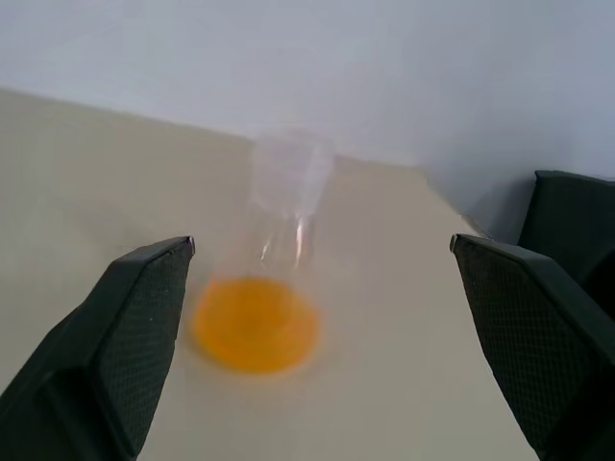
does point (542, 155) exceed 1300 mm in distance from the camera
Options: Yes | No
No
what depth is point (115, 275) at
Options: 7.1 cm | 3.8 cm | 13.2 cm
7.1 cm
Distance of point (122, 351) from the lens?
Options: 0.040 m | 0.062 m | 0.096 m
0.062 m
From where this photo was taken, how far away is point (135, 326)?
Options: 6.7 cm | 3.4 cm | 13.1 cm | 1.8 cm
6.7 cm
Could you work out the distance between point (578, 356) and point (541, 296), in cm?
1.1 cm
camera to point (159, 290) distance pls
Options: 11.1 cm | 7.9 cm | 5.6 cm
7.9 cm
